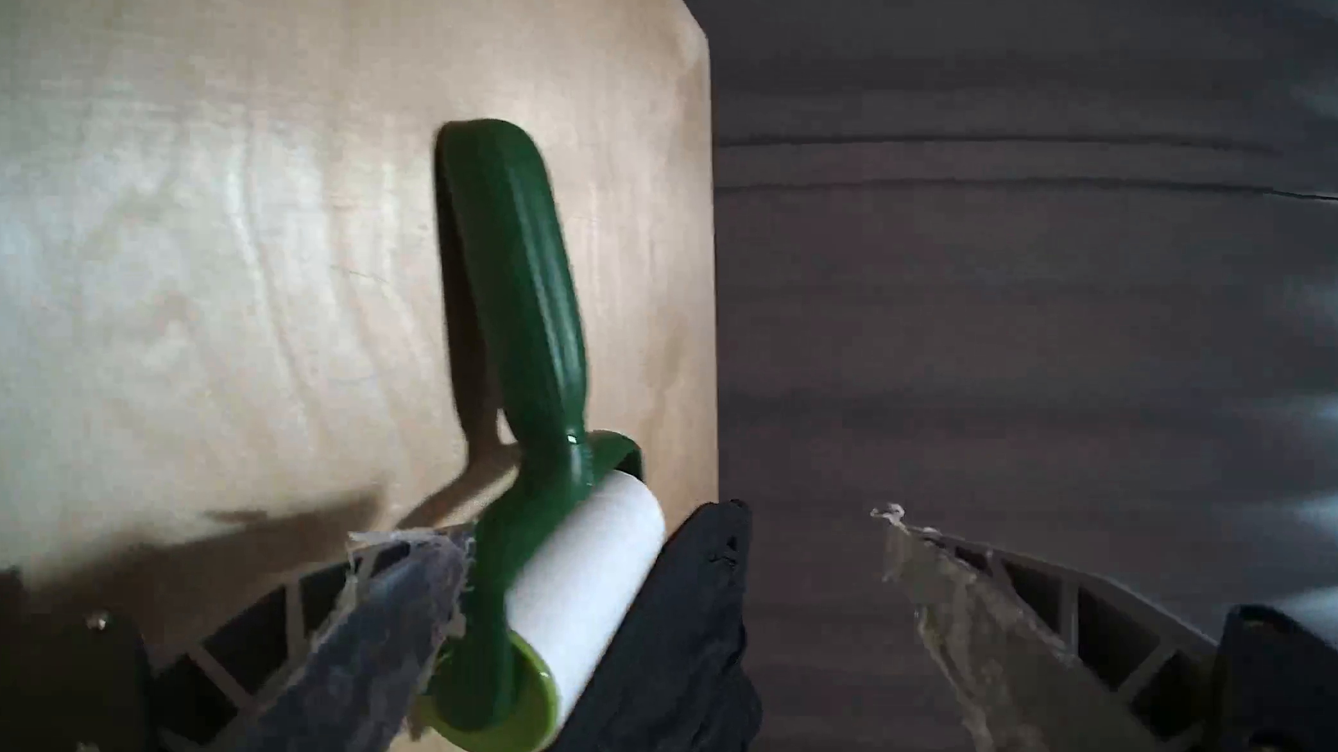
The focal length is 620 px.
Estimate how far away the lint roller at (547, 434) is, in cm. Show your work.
True size ≈ 14.4 cm
Edges: (539, 749), (553, 201)
Size in pixels = √((553 − 539)² + (749 − 201)²) = 548 px
Distance = focal length × true size ÷ size in pixels = 620 × 14.4 ÷ 548 = 16.3 cm
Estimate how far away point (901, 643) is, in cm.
131.0
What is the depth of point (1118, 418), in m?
1.155
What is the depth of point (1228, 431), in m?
1.122
